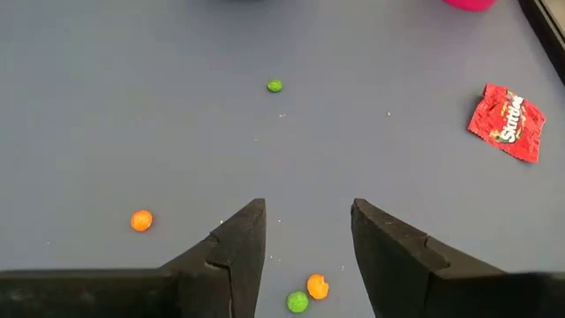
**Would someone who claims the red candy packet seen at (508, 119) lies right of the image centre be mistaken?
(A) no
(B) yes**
A

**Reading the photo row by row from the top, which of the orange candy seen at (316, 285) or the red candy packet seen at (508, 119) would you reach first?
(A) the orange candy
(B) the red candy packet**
B

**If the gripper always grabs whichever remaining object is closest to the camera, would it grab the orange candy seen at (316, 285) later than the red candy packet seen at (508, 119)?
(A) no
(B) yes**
A

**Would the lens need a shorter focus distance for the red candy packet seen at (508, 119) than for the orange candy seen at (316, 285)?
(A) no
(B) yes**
A

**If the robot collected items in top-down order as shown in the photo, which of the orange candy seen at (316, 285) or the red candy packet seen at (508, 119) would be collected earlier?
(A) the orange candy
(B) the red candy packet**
B

